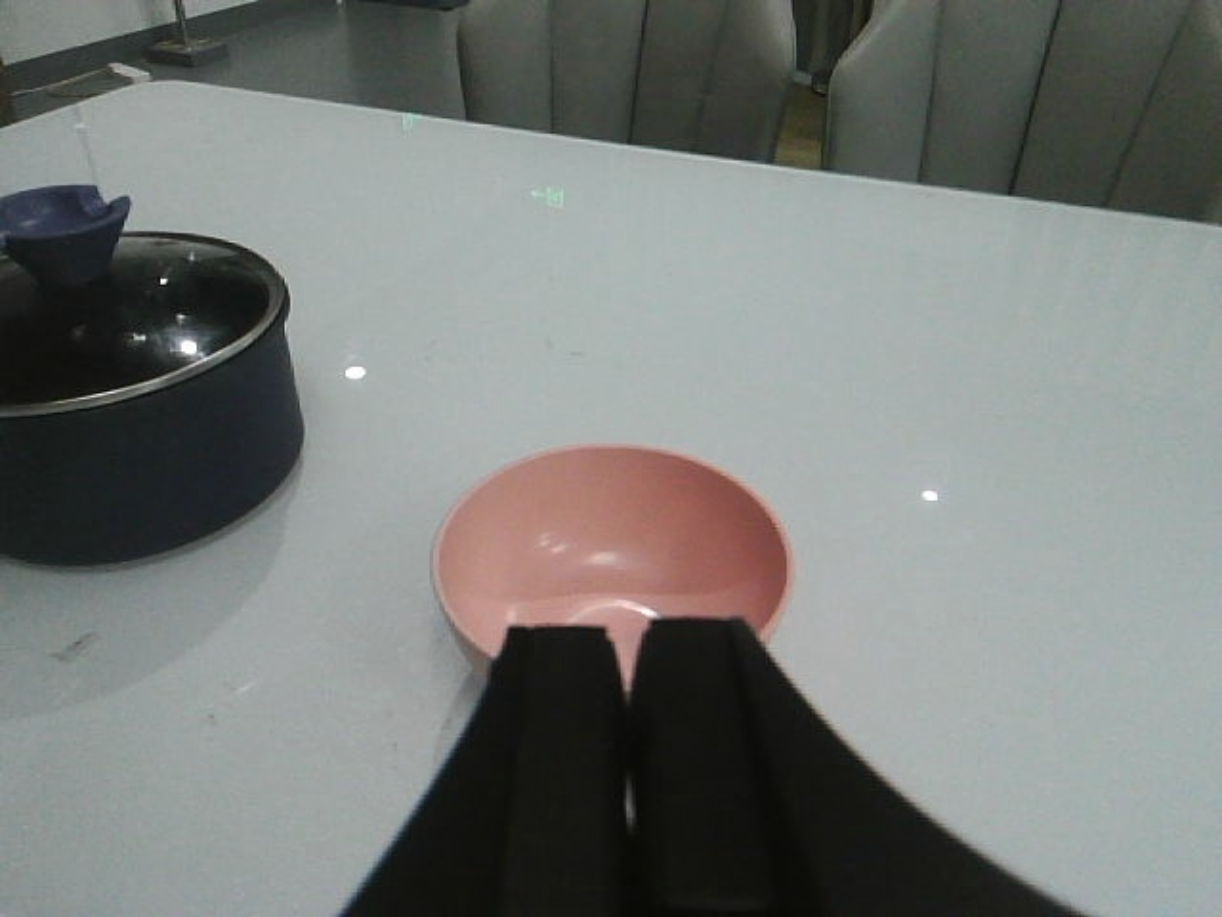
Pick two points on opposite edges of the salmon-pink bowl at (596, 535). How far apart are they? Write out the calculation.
Physical size ≈ 13.3 cm
Opposite edges: (434, 564), (791, 564)
Size in the image = 791 - 434 = 357 px
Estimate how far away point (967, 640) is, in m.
0.394
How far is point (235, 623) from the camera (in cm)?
40.0
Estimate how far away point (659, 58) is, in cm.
113.0
